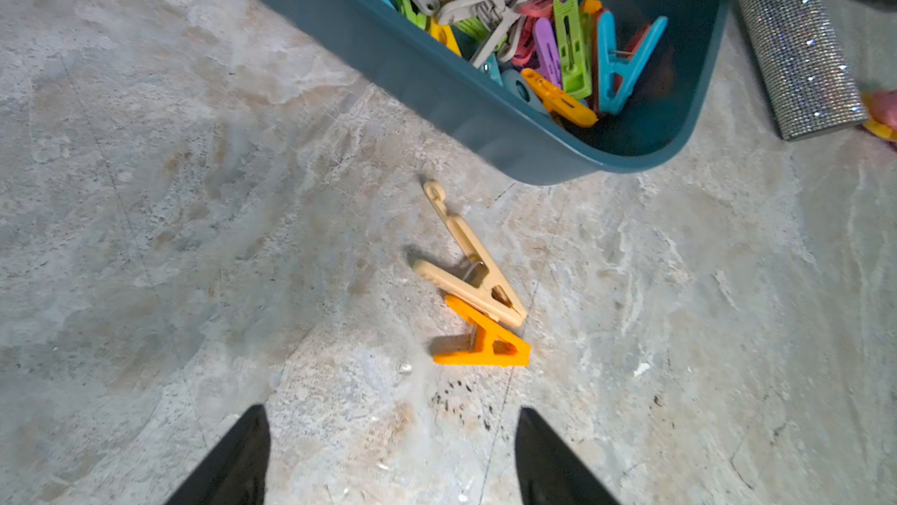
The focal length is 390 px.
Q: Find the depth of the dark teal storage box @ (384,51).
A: Approx. 0.169m.
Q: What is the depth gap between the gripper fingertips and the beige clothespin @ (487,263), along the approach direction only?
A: Approx. 0.092m.
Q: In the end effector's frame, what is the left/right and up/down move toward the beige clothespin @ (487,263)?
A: 0.046m right, 0.025m down.
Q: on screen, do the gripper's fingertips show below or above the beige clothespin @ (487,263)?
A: Below.
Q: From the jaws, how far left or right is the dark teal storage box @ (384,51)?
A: 0.003m left.
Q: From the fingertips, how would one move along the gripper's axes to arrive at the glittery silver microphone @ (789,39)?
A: 0.272m right, 0.056m up, 0.220m forward.
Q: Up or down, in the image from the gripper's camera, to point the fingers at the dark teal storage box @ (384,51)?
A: Up.
